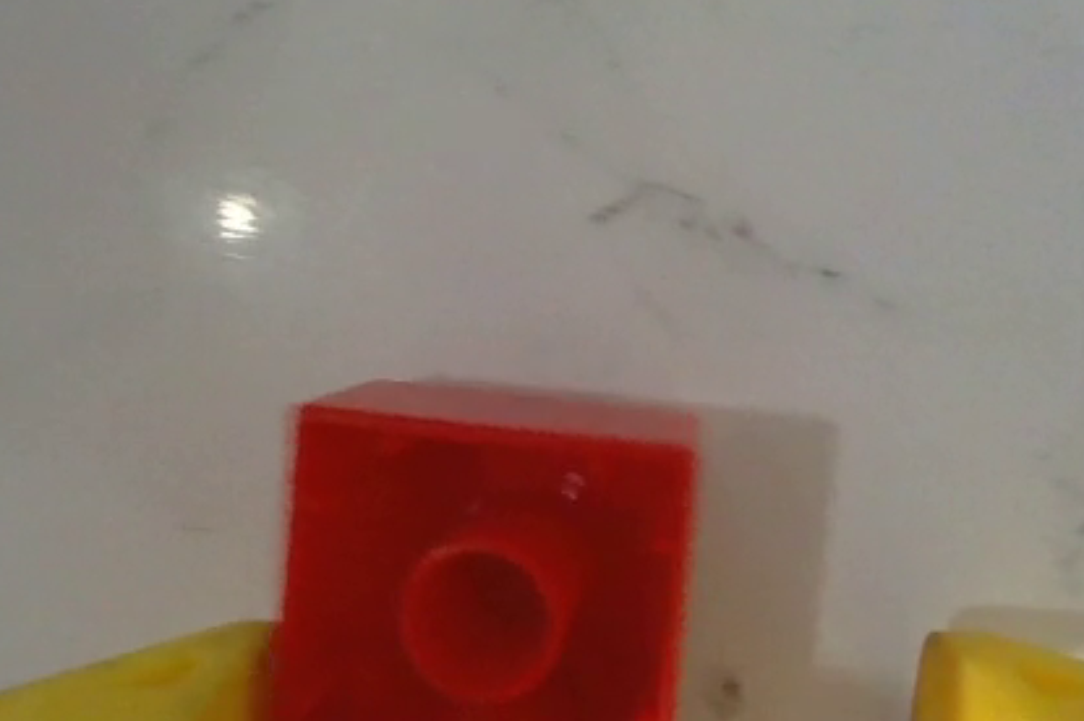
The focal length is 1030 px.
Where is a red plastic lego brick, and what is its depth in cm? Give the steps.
Position in the image: (484, 583)
Edges: (275, 635), (675, 674)
Span in pixels = sqrt((675 - 275)^2 + (674 - 635)^2) = 402 px
Real span ≈ 3.2 cm
Depth = focal length * real span / span in pixels = 1030 * 3.2 / 402 = 8.2 cm
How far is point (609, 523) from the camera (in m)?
0.086
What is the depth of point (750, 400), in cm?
9.8
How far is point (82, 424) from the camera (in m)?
0.107
